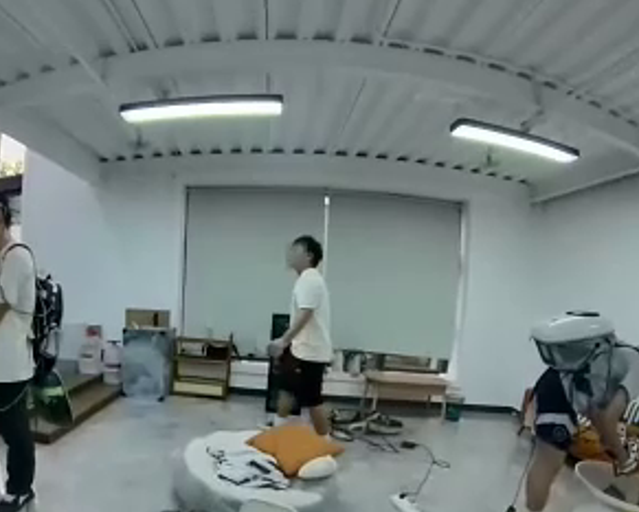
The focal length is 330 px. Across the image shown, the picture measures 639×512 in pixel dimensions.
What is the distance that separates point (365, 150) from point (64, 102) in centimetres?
315.1

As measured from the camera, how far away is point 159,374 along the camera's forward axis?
10.207 feet

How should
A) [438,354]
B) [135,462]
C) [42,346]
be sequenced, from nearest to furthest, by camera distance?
[42,346] < [135,462] < [438,354]

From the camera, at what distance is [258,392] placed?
3.753 metres

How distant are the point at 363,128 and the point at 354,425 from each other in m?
2.852

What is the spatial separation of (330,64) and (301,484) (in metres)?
2.495

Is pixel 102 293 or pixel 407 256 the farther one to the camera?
pixel 407 256

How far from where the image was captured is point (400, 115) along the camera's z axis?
3302 mm

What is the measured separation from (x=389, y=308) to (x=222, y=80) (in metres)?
3.084

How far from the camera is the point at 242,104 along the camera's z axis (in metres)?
2.340

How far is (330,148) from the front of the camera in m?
4.080

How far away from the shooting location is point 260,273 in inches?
163.88

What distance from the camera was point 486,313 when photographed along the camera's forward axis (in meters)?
4.311

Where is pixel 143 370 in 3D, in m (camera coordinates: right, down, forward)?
(-1.840, 1.178, 3.076)

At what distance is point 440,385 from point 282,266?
225.6 centimetres

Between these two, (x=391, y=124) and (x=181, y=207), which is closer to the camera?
(x=391, y=124)

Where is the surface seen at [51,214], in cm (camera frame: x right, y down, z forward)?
(-352.7, -82.3, 371.2)

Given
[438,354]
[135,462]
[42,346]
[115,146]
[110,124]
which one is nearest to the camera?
[42,346]

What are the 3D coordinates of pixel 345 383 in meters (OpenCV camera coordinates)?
(0.369, 1.458, 3.876)

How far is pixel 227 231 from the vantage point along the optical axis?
4196 millimetres

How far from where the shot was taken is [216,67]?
2.141 meters

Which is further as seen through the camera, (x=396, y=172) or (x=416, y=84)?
(x=396, y=172)

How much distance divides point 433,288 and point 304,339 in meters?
2.566
